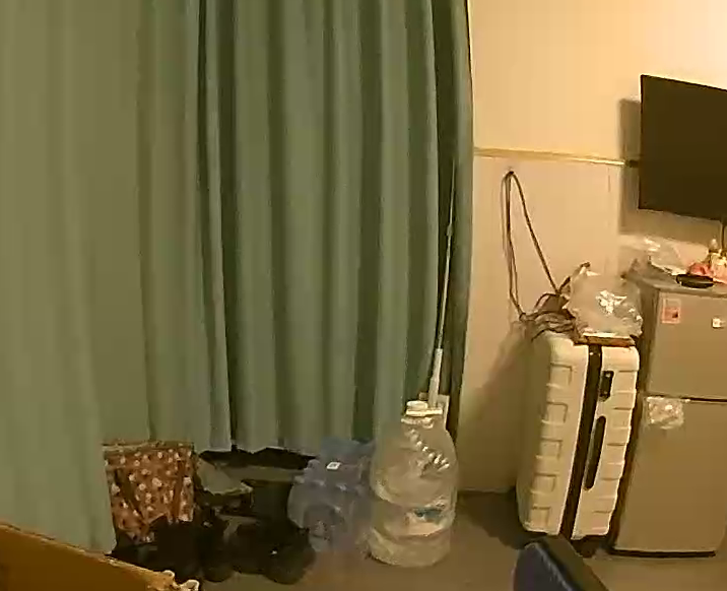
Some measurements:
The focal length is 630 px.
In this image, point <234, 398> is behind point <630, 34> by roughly 0.4 m.
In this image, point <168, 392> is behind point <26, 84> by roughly 0.8 m.
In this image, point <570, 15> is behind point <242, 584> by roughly 0.4 m.
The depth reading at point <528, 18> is 1.9 m.
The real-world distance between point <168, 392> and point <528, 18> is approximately 1.7 m.
